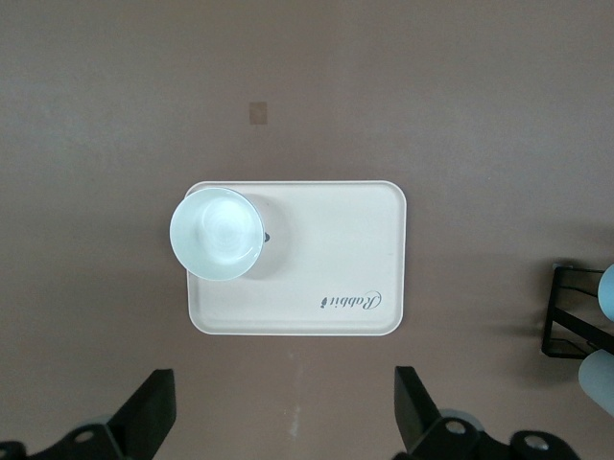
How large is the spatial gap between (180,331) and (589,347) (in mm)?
593

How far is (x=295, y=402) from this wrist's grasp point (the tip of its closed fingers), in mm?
437

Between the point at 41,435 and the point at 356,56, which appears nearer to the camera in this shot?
the point at 356,56

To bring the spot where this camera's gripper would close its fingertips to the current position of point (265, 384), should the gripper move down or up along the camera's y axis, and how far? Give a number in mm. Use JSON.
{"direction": "down", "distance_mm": 163}

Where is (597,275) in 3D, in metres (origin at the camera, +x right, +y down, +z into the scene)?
(0.401, 0.058, 0.514)

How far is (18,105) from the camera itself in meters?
0.506

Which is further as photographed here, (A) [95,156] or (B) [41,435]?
(B) [41,435]

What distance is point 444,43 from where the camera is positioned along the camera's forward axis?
1.573ft

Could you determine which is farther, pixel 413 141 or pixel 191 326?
pixel 191 326

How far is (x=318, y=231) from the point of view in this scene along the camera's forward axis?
51.9 cm

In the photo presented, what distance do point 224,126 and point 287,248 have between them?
18.7 cm

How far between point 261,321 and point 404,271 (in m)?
0.217

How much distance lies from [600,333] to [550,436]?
0.433m

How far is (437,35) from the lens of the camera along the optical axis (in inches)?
18.84

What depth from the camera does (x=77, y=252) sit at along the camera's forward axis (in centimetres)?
53.3

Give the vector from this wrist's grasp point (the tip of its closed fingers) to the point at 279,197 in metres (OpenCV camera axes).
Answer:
(-0.031, -0.112, 0.349)

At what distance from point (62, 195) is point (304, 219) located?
0.344m

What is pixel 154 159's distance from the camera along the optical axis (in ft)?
1.677

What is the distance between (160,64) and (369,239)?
1.206 ft

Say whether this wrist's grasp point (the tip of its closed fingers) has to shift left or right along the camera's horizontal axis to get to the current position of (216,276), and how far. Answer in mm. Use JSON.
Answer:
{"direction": "left", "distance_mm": 110}

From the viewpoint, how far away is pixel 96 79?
19.62 inches

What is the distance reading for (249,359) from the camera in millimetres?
549

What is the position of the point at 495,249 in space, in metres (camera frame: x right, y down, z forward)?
(0.259, 0.022, 0.516)

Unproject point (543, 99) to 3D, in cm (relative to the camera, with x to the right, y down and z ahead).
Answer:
(30.8, -17.8, 48.6)

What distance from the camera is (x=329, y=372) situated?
1.798ft
